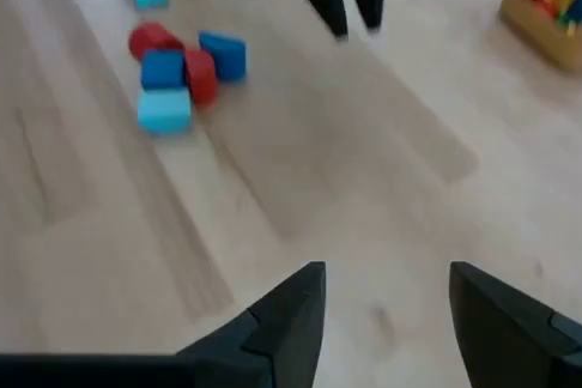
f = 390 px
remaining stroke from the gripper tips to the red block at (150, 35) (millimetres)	259
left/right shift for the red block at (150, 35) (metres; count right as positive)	-0.179
